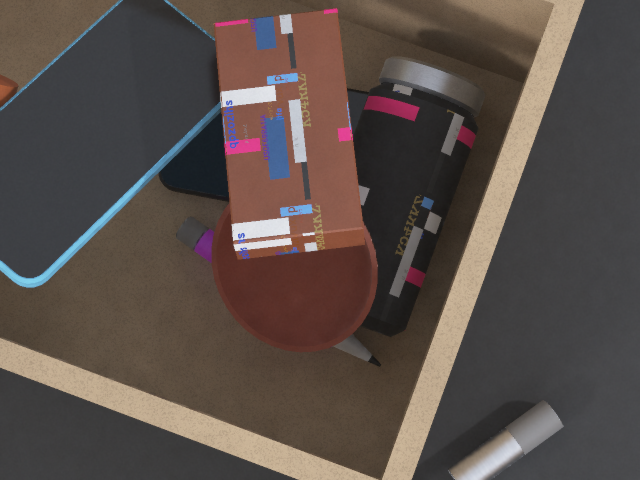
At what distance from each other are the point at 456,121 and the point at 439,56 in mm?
83

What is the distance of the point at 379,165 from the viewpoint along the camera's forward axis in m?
0.892

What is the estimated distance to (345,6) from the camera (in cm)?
94.2

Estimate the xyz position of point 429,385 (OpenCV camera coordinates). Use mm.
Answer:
(50, 66, 777)

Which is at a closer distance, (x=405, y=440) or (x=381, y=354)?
(x=405, y=440)

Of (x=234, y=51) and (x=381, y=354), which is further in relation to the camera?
(x=381, y=354)

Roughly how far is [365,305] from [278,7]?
8.16 inches

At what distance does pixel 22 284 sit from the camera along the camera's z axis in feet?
2.613

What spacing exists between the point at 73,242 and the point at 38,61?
205mm

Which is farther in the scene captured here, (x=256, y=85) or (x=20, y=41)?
(x=20, y=41)

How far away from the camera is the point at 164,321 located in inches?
37.52

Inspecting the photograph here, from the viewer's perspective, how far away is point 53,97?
83.3cm

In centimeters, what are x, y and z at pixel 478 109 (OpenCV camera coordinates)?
(8.4, -7.0, 91.3)

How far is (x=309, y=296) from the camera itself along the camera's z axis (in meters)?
0.889

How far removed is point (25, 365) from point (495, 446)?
274 mm

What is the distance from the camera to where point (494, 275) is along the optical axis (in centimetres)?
95.3

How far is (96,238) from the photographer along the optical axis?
960 millimetres
